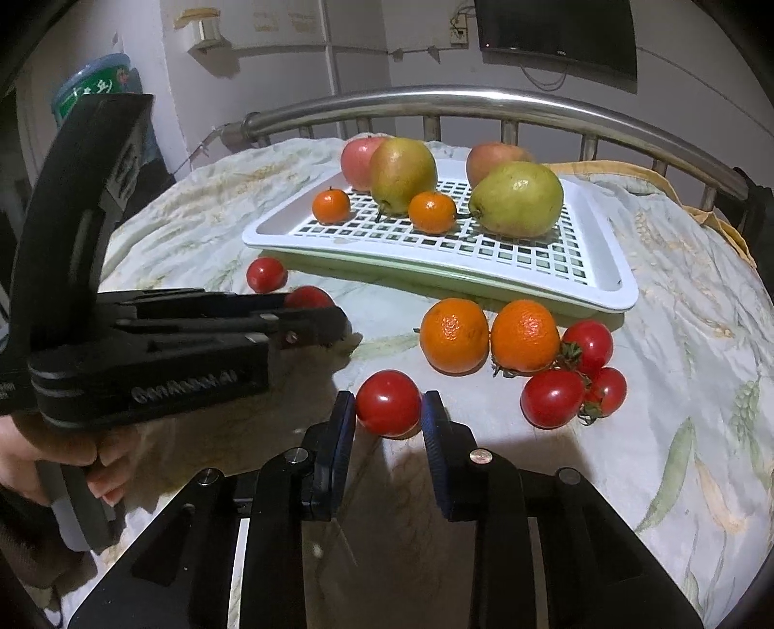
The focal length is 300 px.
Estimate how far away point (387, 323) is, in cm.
18.5
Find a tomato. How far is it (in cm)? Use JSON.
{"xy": [388, 402], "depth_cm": 11.7}
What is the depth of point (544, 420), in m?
0.12
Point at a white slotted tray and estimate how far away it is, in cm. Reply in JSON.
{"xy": [579, 265], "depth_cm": 20.5}
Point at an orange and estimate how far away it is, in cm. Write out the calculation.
Location: (455, 328)
Edge pixels: (454, 298), (454, 374)
Apparent size = 374 - 298 = 76 px
Actual size ≈ 3.9 cm
Distance = focal length · actual size / apparent size = 300 · 3.9 / 76 = 15.4 cm
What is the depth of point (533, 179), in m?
0.19
